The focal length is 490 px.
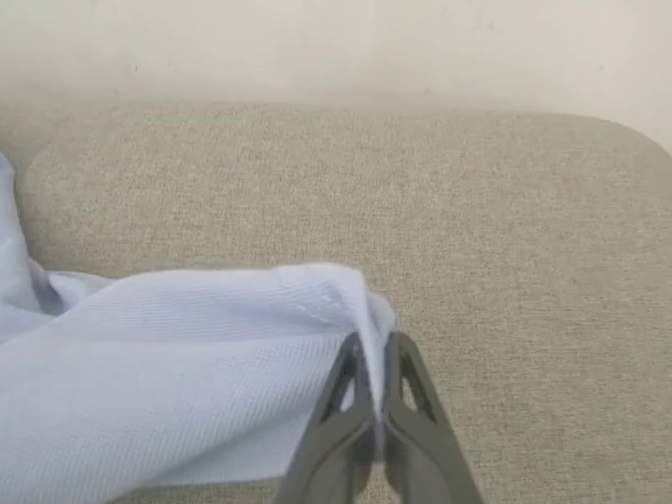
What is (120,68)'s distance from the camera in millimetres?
484

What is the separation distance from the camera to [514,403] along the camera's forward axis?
0.234 meters

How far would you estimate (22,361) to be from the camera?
153 mm

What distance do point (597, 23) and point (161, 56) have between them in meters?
0.389

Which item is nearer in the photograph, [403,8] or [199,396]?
[199,396]

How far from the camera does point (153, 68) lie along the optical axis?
1.589ft

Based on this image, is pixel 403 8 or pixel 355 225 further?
pixel 403 8

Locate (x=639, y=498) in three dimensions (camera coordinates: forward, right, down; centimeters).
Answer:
(21.2, 14.2, 11.6)

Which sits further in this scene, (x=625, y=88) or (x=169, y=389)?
(x=625, y=88)

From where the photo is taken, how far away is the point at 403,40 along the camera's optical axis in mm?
447

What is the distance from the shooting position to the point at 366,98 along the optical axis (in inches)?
19.78

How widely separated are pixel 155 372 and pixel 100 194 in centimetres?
19.7

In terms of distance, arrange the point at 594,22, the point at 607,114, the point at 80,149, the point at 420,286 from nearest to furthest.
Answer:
the point at 420,286 → the point at 80,149 → the point at 594,22 → the point at 607,114

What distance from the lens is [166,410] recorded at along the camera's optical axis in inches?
5.20

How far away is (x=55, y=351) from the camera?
0.153 m

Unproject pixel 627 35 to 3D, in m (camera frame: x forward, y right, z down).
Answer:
(0.428, 0.260, -0.194)

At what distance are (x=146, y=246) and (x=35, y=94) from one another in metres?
0.337

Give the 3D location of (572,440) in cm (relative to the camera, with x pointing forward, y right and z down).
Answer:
(22.6, 11.5, 9.2)

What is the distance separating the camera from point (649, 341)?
26.0cm

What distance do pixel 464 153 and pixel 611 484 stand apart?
0.223 m

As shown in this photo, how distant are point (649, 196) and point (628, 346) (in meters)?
0.132

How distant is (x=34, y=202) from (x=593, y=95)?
48.9cm

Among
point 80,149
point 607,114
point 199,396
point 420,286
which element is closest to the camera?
point 199,396
